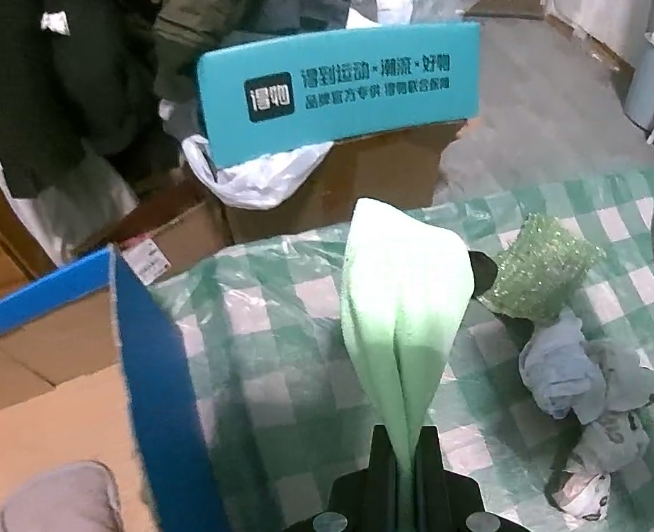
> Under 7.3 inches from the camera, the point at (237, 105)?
no
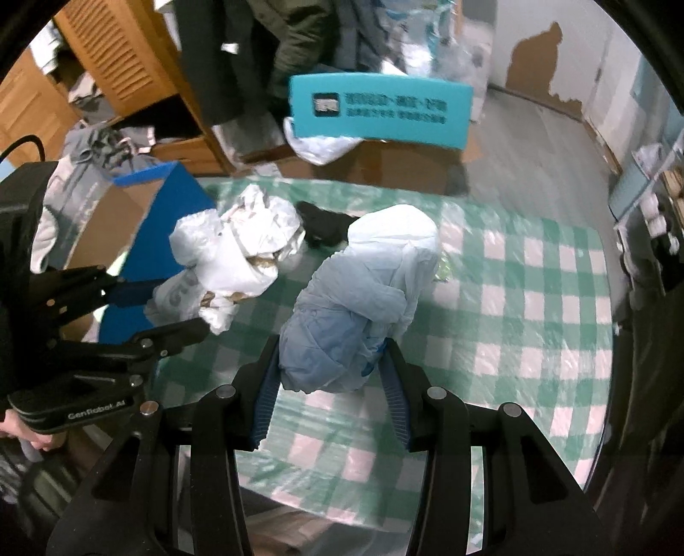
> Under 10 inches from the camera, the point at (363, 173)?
no
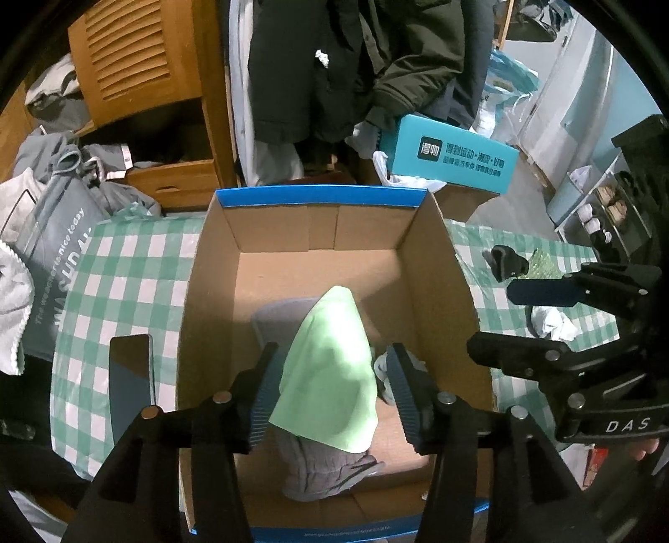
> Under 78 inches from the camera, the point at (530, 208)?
yes
